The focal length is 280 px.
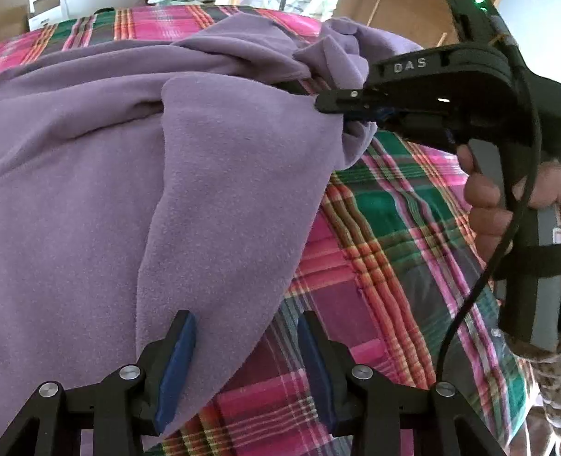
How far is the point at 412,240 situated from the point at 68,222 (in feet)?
0.742

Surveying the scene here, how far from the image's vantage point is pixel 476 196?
0.137 metres

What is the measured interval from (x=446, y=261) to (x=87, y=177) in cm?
26.1

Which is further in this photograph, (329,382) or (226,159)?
(226,159)

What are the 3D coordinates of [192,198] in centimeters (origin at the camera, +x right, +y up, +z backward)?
(-4.0, 1.4, -12.6)

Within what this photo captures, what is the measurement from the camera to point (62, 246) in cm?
11.3

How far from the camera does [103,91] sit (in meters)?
0.154

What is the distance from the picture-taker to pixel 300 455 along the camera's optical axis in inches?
4.04

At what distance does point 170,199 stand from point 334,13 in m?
2.109

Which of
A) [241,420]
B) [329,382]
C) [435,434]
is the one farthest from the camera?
[241,420]

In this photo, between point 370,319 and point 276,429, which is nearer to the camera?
point 276,429

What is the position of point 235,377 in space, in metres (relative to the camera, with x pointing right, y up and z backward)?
(-0.020, -0.068, -0.117)

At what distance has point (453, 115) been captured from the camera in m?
0.142

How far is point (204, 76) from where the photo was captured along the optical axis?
16.2 centimetres

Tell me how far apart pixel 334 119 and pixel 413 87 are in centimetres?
7.2

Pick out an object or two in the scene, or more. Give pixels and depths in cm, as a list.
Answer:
- plaid bed (381, 250): 18.5 cm
- purple garment (44, 203): 12.0 cm

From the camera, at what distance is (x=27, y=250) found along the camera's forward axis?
10.4 cm

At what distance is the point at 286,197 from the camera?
144 mm
